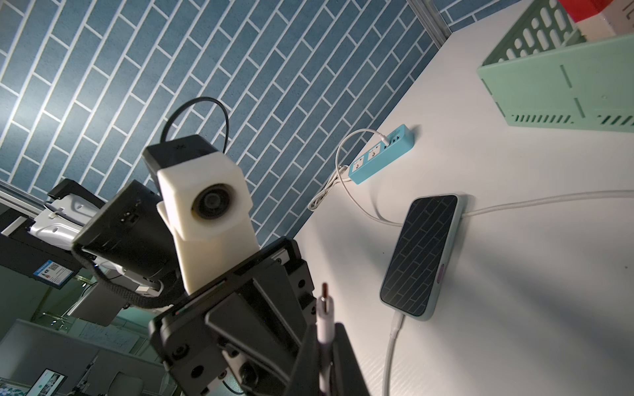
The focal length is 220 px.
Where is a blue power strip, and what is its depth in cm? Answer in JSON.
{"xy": [381, 154], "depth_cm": 46.4}
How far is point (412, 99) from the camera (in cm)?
57.4
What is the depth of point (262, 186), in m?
0.686
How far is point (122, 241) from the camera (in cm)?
14.8
